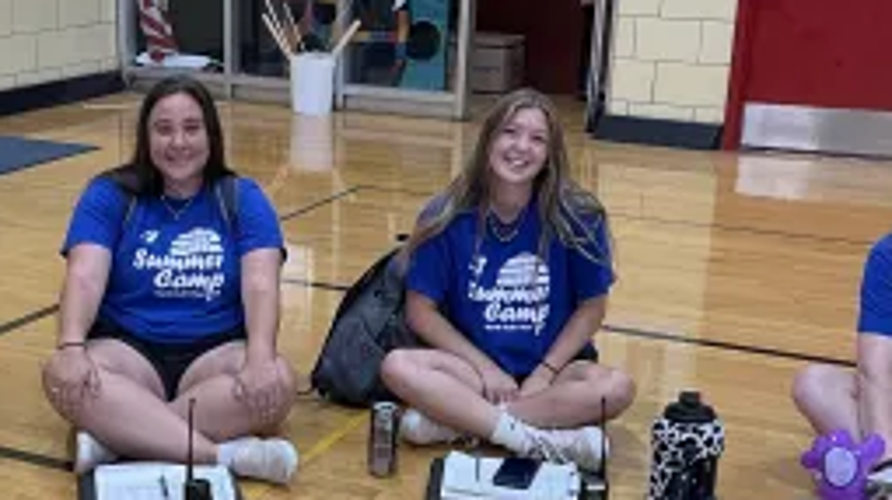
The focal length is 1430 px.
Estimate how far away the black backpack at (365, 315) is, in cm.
325.3
